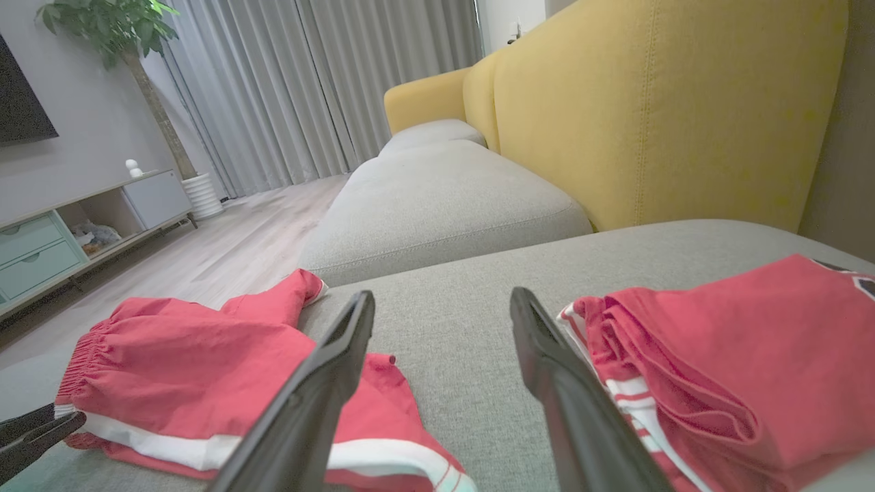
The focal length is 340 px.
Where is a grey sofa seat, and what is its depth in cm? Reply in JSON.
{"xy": [439, 203], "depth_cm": 65.1}
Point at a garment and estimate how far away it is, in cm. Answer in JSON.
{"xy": [180, 370], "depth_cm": 23.3}
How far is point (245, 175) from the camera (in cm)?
356.8
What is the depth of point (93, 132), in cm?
226.7
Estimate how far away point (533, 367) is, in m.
0.083
